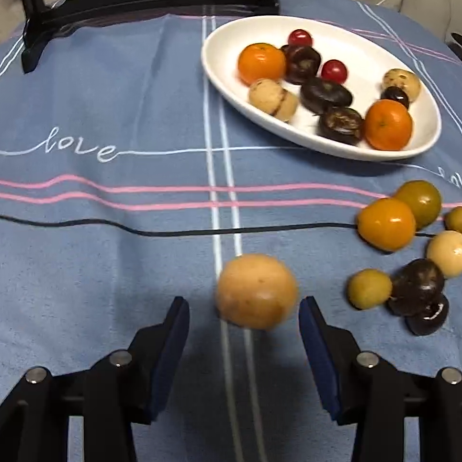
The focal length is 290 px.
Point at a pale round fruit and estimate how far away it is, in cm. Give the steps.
Pixel: (257, 292)
Endpoints: (250, 328), (264, 254)
Apparent size = √((264 - 250)² + (328 - 254)²) = 75 px
True size ≈ 4.1 cm
Distance = focal length · true size / apparent size = 290 · 4.1 / 75 = 15.9 cm
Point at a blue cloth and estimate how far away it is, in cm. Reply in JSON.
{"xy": [118, 130], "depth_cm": 22.2}
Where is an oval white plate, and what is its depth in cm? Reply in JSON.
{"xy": [366, 61], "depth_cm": 30.9}
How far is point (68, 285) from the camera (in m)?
0.157
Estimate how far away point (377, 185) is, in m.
0.227
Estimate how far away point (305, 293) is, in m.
0.179
